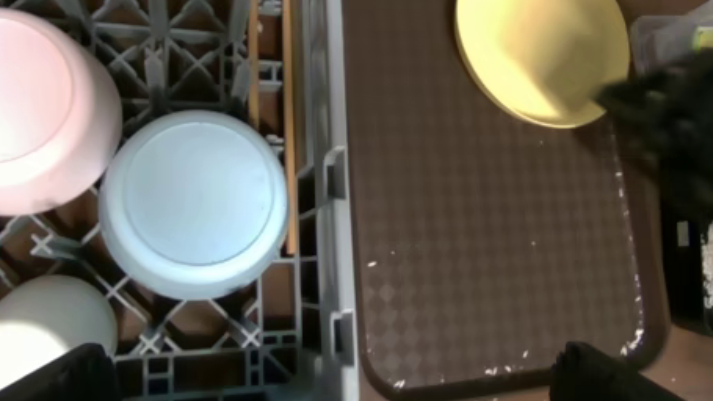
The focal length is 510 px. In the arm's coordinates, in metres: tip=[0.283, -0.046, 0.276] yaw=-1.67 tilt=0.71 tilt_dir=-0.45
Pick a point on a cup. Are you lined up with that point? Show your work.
Cup: at (2, 110)
Spot straight below the gripper: (213, 314)
Offset right in the picture: about -0.120 m
Offset up in the picture: about 0.106 m
Picture right, in the arm's axes = (cos(yaw), sin(yaw)) = (cos(-1.67), sin(-1.67)) = (-0.099, -0.995)
Picture up, in the arm's axes = (-sin(yaw), cos(yaw)) = (0.995, -0.099)
Move = offset right * picture right + offset up * picture up = -0.120 * (-0.099, -0.995) + 0.106 * (0.995, -0.099) = (0.117, 0.109) m
New position = tip + move = (0.283, -0.046) + (0.117, 0.109) = (0.400, 0.063) m
Length of the move = sqrt(0.117^2 + 0.109^2) = 0.160 m
Lined up (within 0.02 m)? 0.160 >= 0.02, so no
